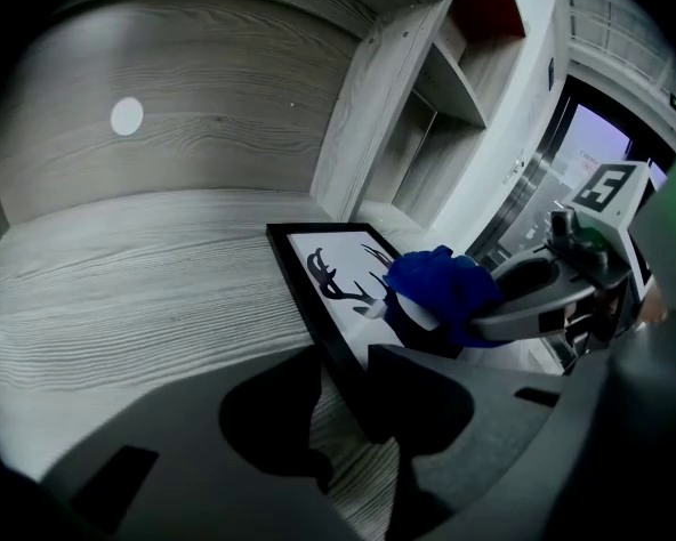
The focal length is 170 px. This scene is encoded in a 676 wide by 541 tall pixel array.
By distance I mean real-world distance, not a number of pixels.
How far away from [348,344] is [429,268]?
0.311 feet

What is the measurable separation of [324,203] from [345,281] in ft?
0.56

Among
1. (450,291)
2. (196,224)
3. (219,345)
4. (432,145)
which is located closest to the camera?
(219,345)

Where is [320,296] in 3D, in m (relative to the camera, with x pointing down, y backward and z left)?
(0.020, -0.135, 0.014)

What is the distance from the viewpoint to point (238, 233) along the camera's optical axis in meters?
0.17

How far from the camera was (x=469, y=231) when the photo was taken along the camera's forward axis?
35.4 cm

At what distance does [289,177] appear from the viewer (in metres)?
0.27

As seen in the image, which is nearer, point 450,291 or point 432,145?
point 450,291

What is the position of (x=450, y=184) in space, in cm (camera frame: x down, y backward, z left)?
(-19.4, -31.7, -25.1)

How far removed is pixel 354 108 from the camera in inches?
7.25

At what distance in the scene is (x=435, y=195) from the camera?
35.2 centimetres

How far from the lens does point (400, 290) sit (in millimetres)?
159

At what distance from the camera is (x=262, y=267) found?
0.483 feet

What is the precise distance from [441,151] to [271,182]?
377 mm

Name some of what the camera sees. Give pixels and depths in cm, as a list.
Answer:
- cloth (443,296): 13.5 cm

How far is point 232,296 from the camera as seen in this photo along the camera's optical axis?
0.12 meters

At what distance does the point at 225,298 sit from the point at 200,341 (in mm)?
36

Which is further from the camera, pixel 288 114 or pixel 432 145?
pixel 432 145
